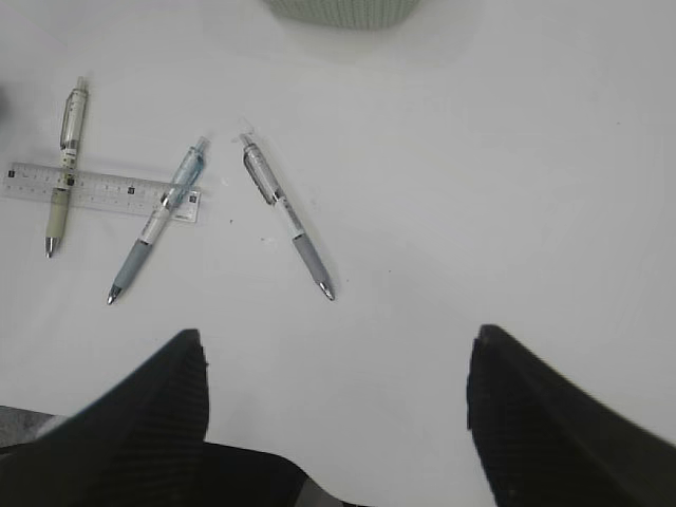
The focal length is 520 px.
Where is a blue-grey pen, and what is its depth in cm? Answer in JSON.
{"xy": [191, 168], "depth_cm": 41.4}
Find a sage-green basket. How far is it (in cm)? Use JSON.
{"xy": [364, 15], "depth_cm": 38.7}
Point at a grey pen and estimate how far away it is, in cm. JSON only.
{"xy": [257, 164], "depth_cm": 40.8}
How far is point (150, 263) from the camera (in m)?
0.41
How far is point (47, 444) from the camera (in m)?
0.07
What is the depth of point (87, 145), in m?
0.43
